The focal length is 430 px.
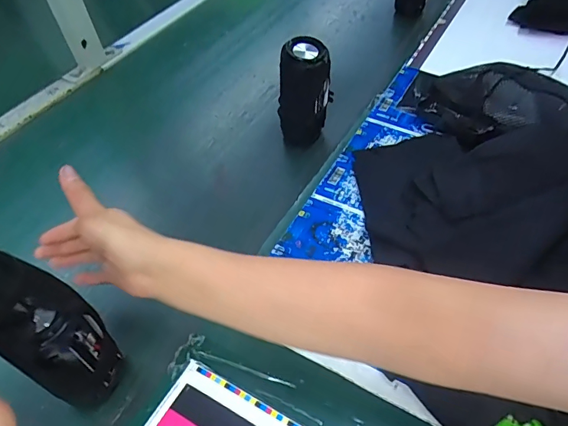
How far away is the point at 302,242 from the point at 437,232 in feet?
0.501

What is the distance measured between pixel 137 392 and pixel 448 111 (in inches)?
21.34

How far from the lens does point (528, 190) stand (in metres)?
0.452

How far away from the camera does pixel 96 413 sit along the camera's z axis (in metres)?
0.412

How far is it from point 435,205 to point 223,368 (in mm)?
283

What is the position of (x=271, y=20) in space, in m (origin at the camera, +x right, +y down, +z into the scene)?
(-0.025, -0.382, 0.852)

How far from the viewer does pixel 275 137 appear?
2.145 feet

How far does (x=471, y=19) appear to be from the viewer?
833 millimetres

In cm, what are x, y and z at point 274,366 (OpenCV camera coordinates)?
(-0.9, 15.0, 42.1)

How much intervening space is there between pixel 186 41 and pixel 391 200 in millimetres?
560

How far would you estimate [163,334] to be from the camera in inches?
17.90

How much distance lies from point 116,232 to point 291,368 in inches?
8.21

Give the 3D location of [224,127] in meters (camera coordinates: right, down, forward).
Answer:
(-0.092, -0.133, 0.668)

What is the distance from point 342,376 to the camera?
409 millimetres

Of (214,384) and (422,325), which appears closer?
(422,325)

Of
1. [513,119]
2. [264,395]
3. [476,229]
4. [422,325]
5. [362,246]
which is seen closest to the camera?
[422,325]

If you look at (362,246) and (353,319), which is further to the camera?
(362,246)

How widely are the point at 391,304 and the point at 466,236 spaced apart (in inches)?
7.55

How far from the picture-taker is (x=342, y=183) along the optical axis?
0.572 meters

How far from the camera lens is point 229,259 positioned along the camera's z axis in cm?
35.5

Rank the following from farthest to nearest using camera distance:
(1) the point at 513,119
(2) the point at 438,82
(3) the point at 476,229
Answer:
(2) the point at 438,82, (1) the point at 513,119, (3) the point at 476,229

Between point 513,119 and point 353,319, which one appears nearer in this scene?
point 353,319

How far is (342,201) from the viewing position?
0.555m
